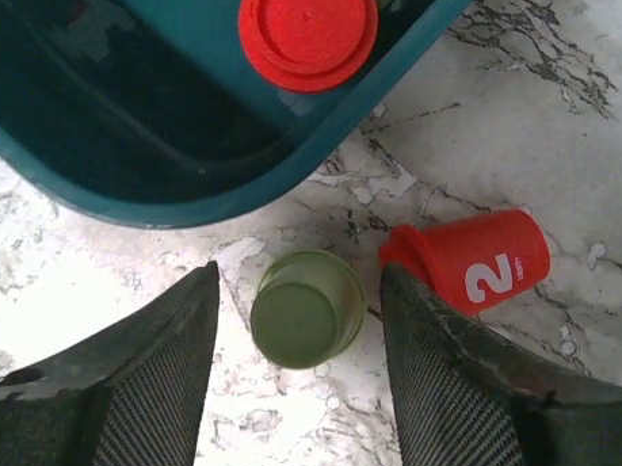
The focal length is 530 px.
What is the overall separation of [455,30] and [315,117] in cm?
5.6

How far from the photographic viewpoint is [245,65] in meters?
0.17

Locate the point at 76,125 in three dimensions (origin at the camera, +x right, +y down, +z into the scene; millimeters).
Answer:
(-69, -32, 154)

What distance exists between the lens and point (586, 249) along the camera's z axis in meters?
0.18

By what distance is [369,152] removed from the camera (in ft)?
0.59

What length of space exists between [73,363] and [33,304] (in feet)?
0.40

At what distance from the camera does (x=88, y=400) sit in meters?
0.06

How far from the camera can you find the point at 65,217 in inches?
7.28

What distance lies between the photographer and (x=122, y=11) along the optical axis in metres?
0.18

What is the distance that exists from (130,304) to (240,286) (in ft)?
0.13

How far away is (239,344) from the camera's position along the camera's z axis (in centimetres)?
18.4

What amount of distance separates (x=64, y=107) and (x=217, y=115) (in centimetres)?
4.7

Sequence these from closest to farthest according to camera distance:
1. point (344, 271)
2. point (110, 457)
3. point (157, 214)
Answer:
point (110, 457), point (157, 214), point (344, 271)

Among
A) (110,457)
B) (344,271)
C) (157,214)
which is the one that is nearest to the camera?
(110,457)

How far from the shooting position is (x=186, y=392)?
0.10 m

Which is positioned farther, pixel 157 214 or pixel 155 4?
pixel 155 4

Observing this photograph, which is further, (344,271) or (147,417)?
(344,271)

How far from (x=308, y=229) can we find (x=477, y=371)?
10.8 centimetres

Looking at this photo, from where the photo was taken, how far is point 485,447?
2.56 inches

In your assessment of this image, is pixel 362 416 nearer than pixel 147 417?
No

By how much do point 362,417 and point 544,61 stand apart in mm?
134

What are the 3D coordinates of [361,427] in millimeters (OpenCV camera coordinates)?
(17, 66, 183)

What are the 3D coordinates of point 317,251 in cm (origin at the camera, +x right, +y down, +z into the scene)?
(0.2, 0.6, 17.6)
